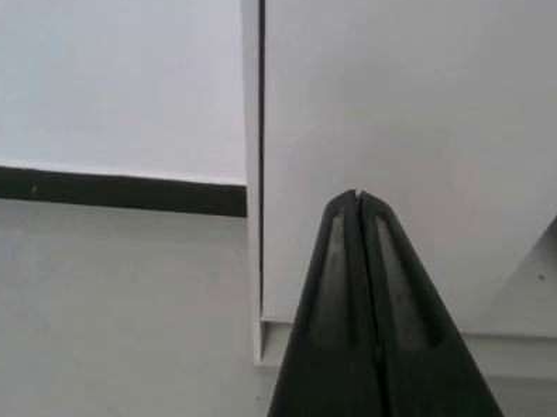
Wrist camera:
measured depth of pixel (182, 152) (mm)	661
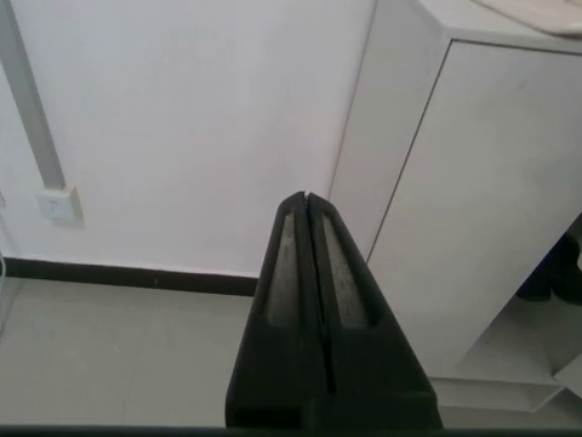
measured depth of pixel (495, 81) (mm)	387
